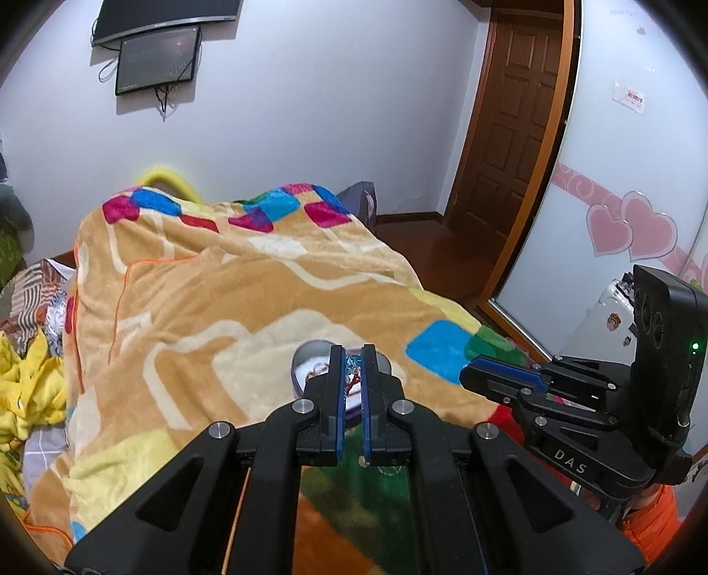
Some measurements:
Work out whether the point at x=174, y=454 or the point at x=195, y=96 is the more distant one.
point at x=195, y=96
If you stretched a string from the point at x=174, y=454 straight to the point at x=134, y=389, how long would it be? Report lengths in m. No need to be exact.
0.11
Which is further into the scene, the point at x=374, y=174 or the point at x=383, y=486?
point at x=374, y=174
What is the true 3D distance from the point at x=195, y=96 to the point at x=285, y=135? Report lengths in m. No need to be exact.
0.54
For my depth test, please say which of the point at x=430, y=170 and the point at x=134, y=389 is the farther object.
point at x=430, y=170
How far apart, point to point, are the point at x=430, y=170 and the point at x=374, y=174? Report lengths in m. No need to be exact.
0.54
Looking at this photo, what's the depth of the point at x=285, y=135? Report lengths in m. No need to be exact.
1.26
